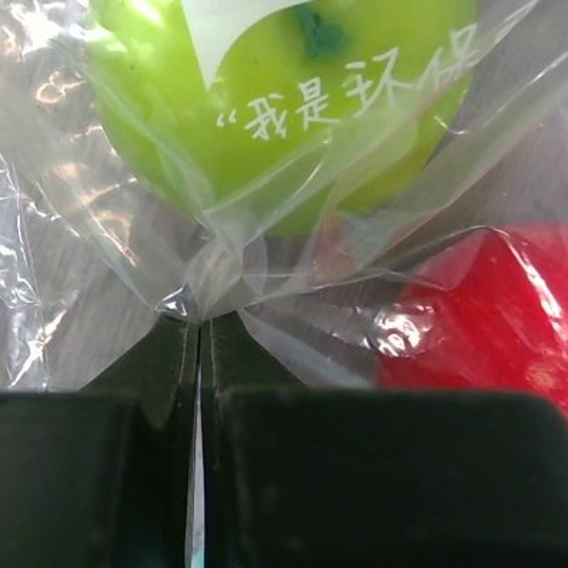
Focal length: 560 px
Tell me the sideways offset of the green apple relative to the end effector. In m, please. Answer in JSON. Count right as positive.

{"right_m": 0.017}

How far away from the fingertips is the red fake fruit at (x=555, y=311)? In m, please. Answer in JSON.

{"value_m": 0.083}

